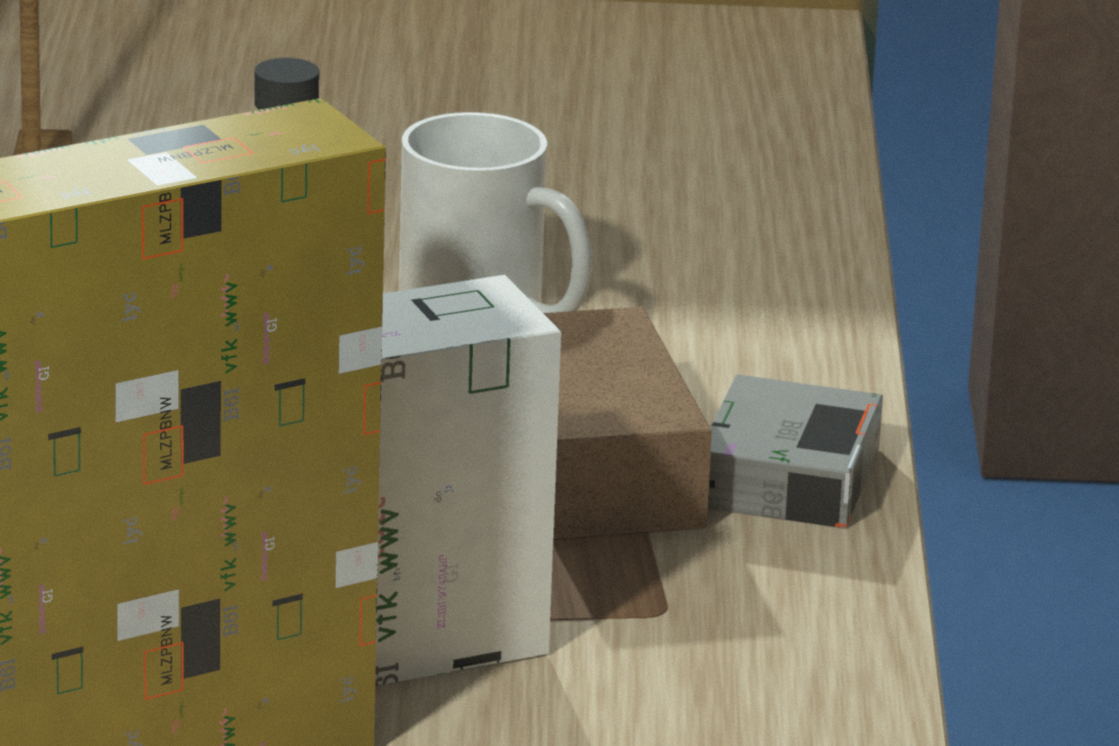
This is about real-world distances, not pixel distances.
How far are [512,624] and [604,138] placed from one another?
61.4cm

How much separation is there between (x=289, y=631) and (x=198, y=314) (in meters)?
0.167

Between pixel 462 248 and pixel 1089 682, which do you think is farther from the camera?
pixel 1089 682

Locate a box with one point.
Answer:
[792, 450]

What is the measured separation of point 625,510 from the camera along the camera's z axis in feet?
7.379

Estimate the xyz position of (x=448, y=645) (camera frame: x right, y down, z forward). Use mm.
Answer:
(-51, 124, 2122)

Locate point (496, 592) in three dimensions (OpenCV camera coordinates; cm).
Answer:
(-2.8, 10.0, 212.1)

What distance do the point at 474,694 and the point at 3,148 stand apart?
65.9 cm

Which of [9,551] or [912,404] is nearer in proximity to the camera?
[9,551]

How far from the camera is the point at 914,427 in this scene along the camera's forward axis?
157.24 inches

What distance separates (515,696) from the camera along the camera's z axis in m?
2.114

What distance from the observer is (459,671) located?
213.3 cm

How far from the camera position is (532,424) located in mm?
2090

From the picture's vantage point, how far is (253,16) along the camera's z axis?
111.83 inches

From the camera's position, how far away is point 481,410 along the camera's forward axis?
2.076m

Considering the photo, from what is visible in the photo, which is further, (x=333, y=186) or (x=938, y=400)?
(x=938, y=400)

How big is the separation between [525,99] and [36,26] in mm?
338

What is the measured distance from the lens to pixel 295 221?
1.928 meters
